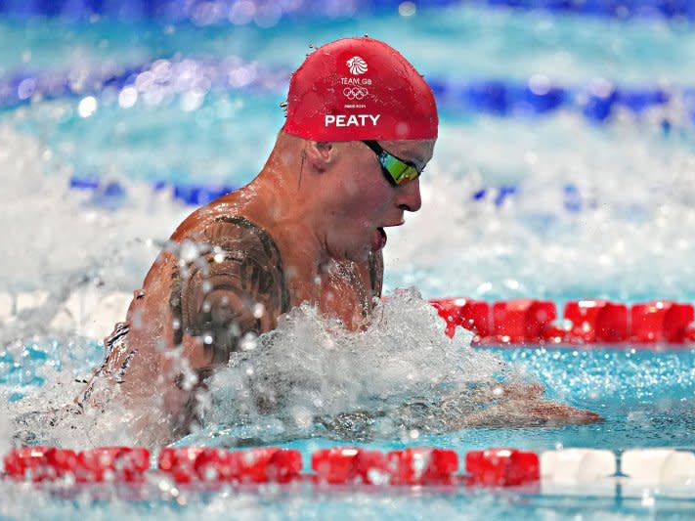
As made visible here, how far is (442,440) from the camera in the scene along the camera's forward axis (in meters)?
5.19

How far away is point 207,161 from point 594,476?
11377mm

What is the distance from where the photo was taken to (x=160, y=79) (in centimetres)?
1717

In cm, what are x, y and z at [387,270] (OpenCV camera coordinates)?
(19, 5, 1160)

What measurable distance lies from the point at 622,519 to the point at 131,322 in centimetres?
135

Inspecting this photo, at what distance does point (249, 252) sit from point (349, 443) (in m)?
0.45

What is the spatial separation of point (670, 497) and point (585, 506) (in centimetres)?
19

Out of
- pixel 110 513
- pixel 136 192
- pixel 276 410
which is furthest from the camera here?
pixel 136 192

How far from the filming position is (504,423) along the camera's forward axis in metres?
5.40

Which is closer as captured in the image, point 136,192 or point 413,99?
point 413,99

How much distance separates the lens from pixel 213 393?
4.95m

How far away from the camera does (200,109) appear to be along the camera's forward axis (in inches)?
660

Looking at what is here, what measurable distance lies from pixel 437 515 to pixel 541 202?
10639mm

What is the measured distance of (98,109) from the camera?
1672 cm

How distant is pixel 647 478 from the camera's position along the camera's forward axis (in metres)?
4.50

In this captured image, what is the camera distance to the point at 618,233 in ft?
43.9

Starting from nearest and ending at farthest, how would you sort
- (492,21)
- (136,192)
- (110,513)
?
(110,513) < (136,192) < (492,21)

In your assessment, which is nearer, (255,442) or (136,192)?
(255,442)

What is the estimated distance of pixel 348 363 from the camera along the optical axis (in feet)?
18.4

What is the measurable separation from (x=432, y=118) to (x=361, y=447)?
2.77ft

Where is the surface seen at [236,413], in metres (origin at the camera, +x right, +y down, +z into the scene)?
(-0.24, 0.33, 5.18)

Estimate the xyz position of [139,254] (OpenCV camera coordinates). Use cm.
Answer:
(-104, -3, 1212)

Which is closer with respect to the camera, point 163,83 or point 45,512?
point 45,512
